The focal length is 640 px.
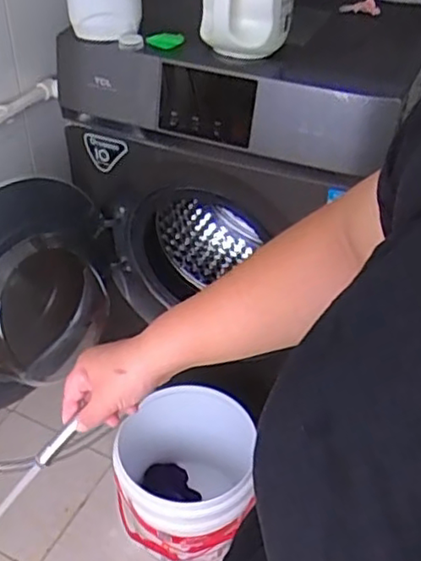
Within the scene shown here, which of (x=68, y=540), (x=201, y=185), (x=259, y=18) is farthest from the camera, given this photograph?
(x=68, y=540)

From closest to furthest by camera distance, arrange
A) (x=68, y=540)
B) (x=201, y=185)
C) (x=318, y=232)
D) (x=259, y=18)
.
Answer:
(x=318, y=232) → (x=259, y=18) → (x=201, y=185) → (x=68, y=540)

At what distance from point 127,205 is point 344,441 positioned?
108.9 centimetres

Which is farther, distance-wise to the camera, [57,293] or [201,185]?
[57,293]

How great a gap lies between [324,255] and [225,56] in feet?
2.130

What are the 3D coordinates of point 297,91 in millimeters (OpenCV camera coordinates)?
(129, -281, 1000)

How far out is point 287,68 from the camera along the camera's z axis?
43.39 inches

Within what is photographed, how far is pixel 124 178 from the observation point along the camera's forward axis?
1.223 m

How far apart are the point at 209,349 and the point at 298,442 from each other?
0.954ft

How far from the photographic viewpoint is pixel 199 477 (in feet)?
4.535

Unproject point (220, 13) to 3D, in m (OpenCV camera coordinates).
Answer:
(0.013, -0.388, 0.982)

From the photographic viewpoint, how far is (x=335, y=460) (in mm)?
236

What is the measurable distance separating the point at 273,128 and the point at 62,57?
396 millimetres

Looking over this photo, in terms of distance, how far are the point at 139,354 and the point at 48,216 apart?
64.3cm

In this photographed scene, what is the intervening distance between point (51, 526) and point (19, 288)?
0.513 m

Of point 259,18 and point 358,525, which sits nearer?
point 358,525

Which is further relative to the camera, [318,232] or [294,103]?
[294,103]

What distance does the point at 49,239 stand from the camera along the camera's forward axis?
1.127 meters

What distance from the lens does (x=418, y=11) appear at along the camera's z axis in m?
1.220

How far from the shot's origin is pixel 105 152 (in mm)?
1190

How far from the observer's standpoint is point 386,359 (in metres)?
0.240

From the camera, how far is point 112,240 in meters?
1.319

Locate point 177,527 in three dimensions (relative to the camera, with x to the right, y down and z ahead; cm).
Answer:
(-5.8, 43.2, 109.1)
